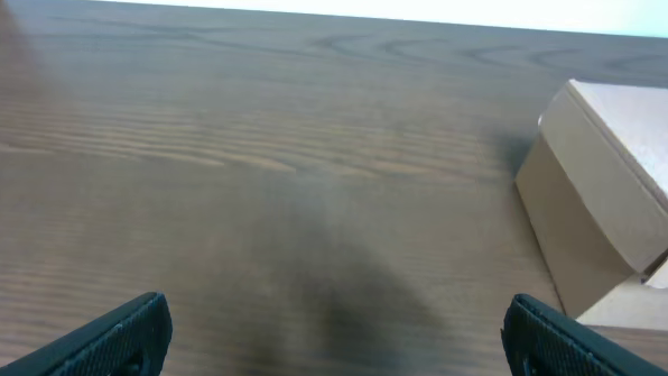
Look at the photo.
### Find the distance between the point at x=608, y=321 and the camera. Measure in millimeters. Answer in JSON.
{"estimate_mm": 228}

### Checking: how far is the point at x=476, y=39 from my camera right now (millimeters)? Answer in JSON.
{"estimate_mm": 518}

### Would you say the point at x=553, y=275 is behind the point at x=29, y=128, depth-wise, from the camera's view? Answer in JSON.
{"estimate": false}

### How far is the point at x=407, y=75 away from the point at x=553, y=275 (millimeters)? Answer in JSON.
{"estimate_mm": 279}

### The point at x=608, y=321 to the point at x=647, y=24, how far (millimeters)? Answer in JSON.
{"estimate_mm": 554}

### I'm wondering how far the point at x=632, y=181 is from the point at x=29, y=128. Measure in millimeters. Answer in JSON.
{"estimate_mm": 476}

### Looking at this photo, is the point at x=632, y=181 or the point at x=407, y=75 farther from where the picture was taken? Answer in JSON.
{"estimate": "point at x=407, y=75"}

